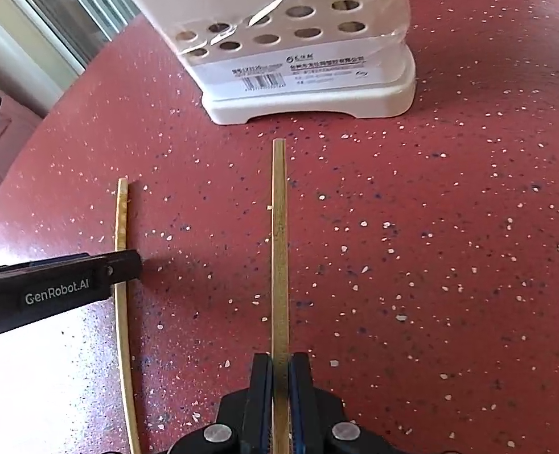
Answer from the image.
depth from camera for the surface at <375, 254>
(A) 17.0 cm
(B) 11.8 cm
A
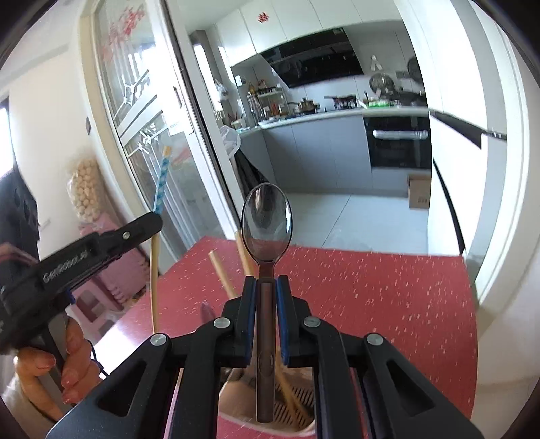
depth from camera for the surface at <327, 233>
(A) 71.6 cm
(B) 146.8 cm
B
